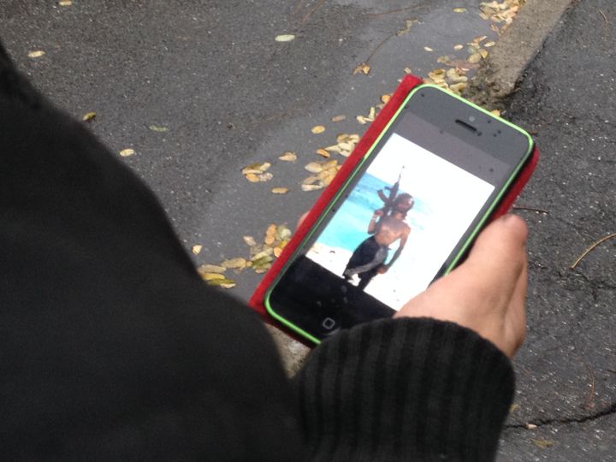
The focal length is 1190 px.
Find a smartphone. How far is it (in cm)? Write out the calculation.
Position in the image: (399, 216)
Opposite edges: (292, 328), (494, 115)
Size in pixels = √((494 - 292)² + (328 - 115)²) = 294 px
Physical size ≈ 11.7 cm
Depth = focal length · physical size / size in pixels = 1190 · 11.7 / 294 = 47.4 cm
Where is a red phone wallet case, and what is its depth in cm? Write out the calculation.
Position in the image: (343, 178)
Opposite edges: (248, 304), (536, 147)
Size in pixels = √((536 - 248)² + (304 - 147)²) = 328 px
Physical size ≈ 13.2 cm
Depth = focal length · physical size / size in pixels = 1190 · 13.2 / 328 = 47.9 cm
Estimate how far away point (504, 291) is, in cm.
41.8
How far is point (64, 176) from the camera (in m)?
0.293
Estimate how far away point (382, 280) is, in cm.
47.0
